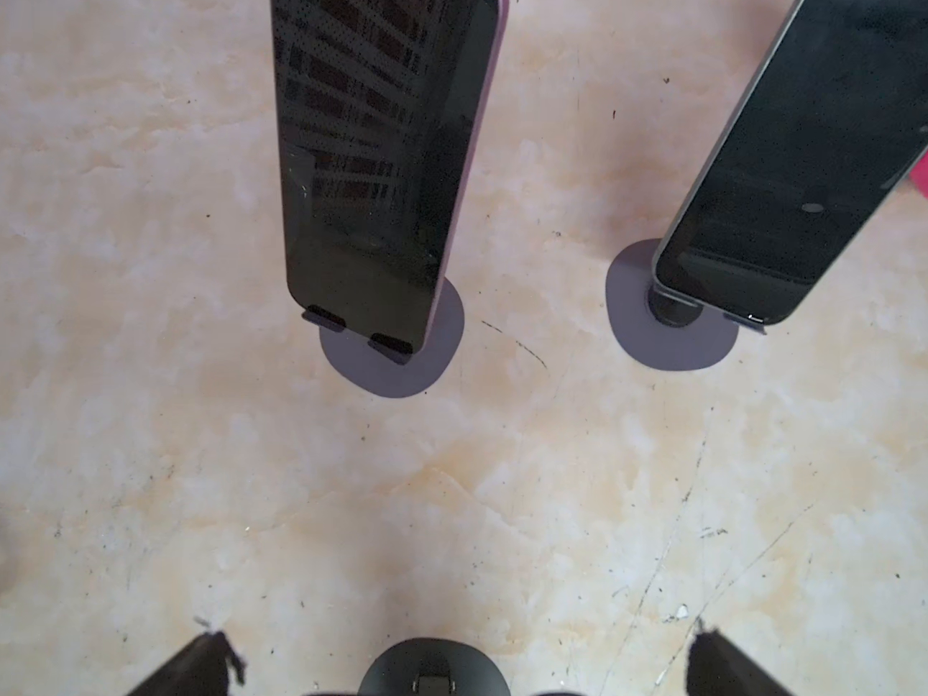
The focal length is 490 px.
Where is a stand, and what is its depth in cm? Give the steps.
Location: (675, 336)
Endpoints: (612, 263), (707, 367)
Span in the image = sqrt((707 - 612)**2 + (367 - 263)**2) = 141 px
Real span ~ 8.3 cm
Depth = focal length * real span / span in the image = 490 * 8.3 / 141 = 28.8 cm
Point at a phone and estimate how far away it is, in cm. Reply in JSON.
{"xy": [383, 30], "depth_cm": 14.3}
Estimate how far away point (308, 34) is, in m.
0.150
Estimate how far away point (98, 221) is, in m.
0.303
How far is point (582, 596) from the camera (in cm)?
26.7
